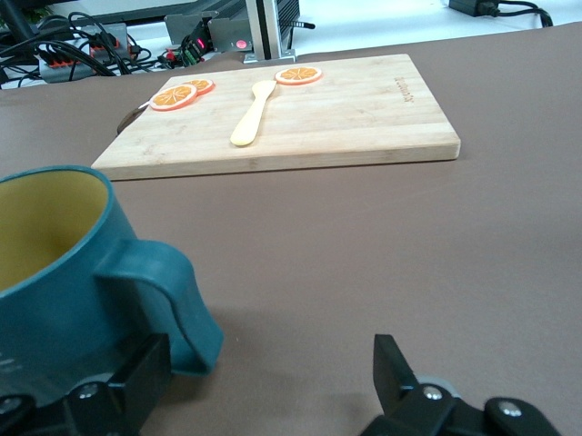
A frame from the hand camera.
**Question:** Would nudging the cup seen at (87,290) a little to the right in the camera's view make the gap between the cup seen at (87,290) and the gripper smaller or larger?
**Answer:** smaller

**Question:** If the gripper moved right, as seen from its wrist camera, would that carry it toward the cup seen at (87,290)?
**Answer:** no

